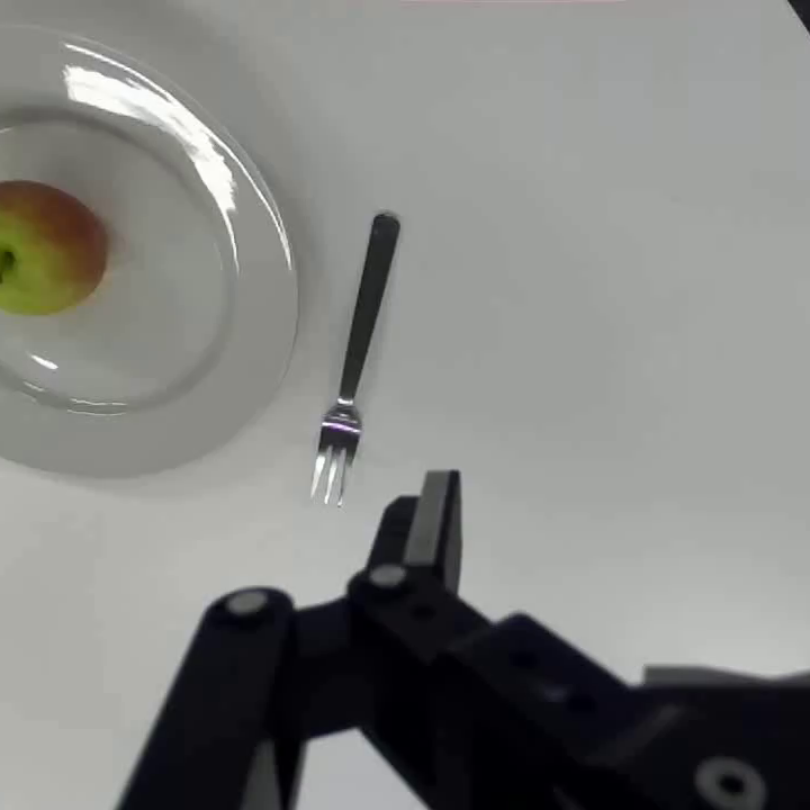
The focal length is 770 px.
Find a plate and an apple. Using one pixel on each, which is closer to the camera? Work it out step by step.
Plate: pixel (268, 304), depth ≈ 44.4 cm
Apple: pixel (26, 248), depth ≈ 37.3 cm
Depths: 37.3 < 44.4
Closer to the camera: apple
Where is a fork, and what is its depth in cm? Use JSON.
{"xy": [354, 361], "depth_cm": 47.4}
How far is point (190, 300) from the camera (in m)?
0.451
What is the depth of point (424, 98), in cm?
42.1
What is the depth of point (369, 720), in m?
0.114
